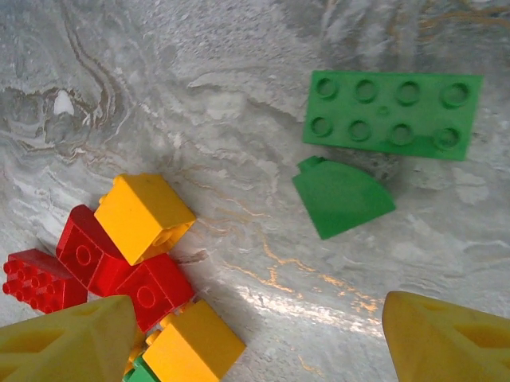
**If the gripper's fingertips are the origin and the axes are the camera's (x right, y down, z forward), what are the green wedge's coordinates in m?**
(0.031, -0.034, 0.028)

